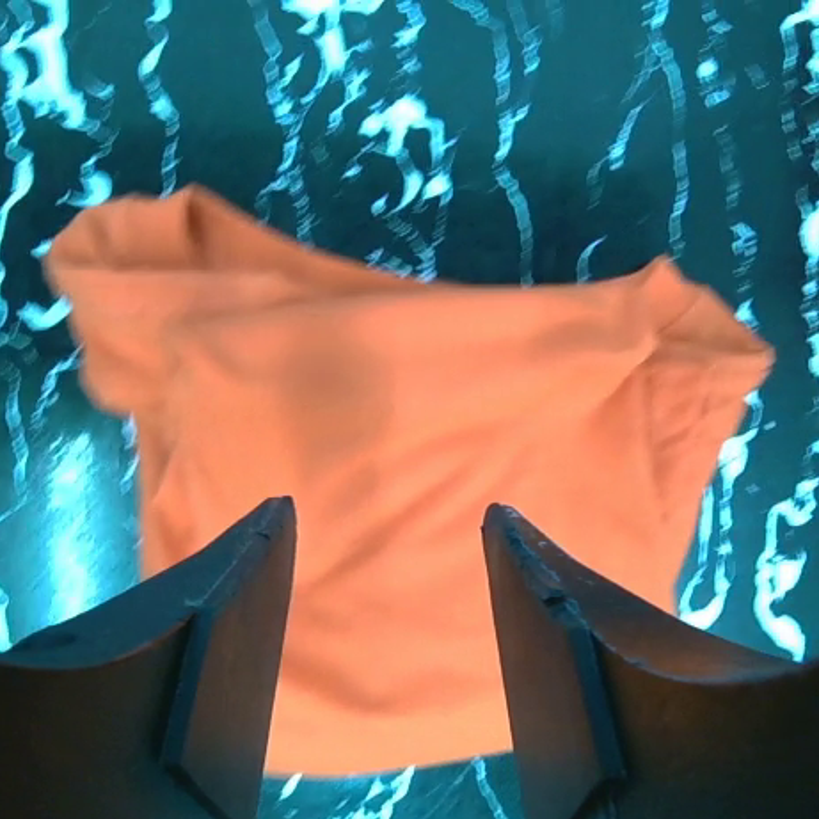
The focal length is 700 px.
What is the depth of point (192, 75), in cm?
25.3
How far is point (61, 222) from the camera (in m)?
0.247
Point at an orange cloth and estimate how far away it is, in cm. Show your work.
Pixel: (276, 365)
Edge pixels: (338, 773), (413, 281)
Span in the image = √((413 − 338)² + (773 − 281)²) = 498 px
Physical span ≈ 17.4 cm
Distance = focal length × physical span ÷ span in the image = 700 × 17.4 ÷ 498 = 24.5 cm
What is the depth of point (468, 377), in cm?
24.8
